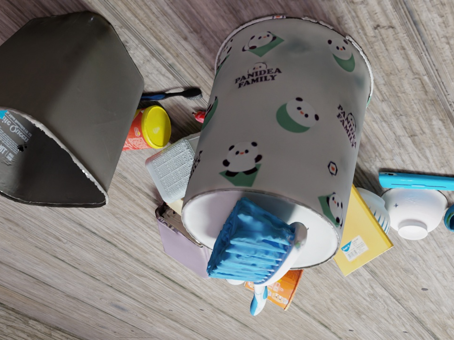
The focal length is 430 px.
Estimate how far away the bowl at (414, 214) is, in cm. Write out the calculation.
Edge pixels: (385, 204), (447, 204)
Physical size: about 11.3 cm
Apparent size = 447 - 385 = 62 px
Depth = focal length * physical size / apparent size = 430 * 11.3 / 62 = 78.4 cm
